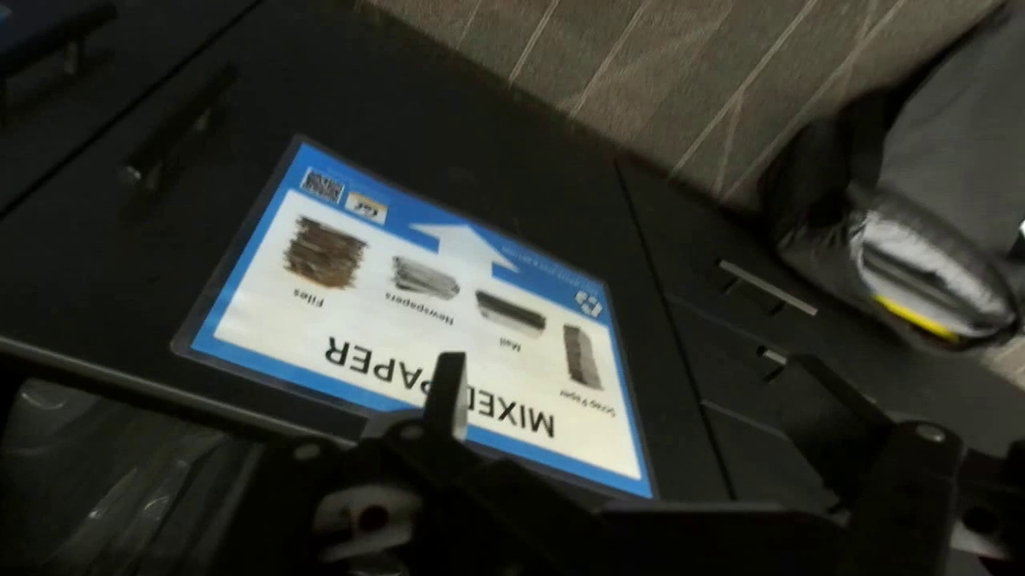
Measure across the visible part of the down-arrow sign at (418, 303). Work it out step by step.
Actual size ≈ 27.6 cm
Endpoints: (245, 243), (625, 375)
Size in the image = √((625 - 245)² + (375 - 243)²) = 402 px
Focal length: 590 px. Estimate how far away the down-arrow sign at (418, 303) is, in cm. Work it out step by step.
Distance from the camera = focal length · actual size / size in the image = 590 · 27.6 / 402 = 40.5 cm
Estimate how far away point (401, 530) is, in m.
0.115
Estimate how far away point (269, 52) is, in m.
0.504
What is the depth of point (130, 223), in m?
0.303
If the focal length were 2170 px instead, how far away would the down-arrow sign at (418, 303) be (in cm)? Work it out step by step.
Distance from the camera = focal length · actual size / size in the image = 2170 · 27.6 / 402 = 149.0 cm
